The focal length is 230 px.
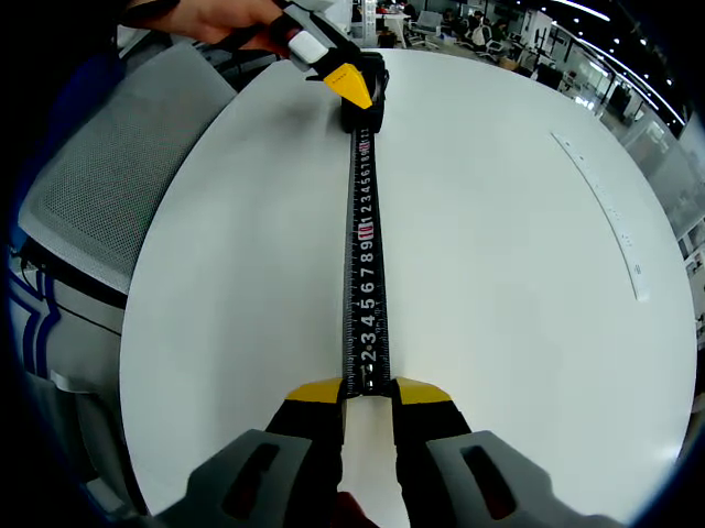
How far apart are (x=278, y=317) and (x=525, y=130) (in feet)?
1.315

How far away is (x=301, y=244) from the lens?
167 mm

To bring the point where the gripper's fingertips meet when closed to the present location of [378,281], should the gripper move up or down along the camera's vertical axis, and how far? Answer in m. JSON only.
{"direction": "up", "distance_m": 0.055}

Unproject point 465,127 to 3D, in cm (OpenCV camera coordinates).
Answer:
(12.8, -17.8, 23.1)

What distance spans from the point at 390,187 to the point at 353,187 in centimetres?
3.3

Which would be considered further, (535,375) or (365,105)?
(365,105)

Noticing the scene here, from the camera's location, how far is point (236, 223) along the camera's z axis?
7.05 inches

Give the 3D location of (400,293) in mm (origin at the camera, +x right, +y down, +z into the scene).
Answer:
(25, 15, 150)

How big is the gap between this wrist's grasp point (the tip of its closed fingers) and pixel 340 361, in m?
0.020

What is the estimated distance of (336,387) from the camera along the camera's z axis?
93 millimetres

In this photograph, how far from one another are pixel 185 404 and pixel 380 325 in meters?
0.163

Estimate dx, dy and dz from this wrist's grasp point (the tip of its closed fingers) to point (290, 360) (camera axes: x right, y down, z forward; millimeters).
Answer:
(-49, -5, 9)

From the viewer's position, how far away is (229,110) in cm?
29.0

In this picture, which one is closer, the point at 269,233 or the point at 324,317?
the point at 324,317

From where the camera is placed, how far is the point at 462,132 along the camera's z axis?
225 millimetres

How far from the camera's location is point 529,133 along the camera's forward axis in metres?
0.239

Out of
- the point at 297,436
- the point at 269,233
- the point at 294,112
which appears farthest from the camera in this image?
the point at 294,112

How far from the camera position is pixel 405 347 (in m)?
0.136

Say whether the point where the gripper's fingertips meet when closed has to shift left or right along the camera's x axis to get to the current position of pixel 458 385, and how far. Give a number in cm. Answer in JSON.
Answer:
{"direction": "right", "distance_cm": 5.6}

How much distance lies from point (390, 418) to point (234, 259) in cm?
16.0

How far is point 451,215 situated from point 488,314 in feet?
0.270

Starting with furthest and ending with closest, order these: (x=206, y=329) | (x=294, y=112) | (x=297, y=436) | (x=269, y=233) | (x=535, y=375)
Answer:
(x=294, y=112)
(x=269, y=233)
(x=206, y=329)
(x=535, y=375)
(x=297, y=436)

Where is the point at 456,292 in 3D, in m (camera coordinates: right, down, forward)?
(0.064, 0.015, 0.149)

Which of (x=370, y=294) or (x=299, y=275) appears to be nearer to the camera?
(x=370, y=294)

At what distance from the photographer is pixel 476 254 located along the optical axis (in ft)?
0.524

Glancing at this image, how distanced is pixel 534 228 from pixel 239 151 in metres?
0.325

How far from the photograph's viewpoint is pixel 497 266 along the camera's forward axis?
15.5 cm
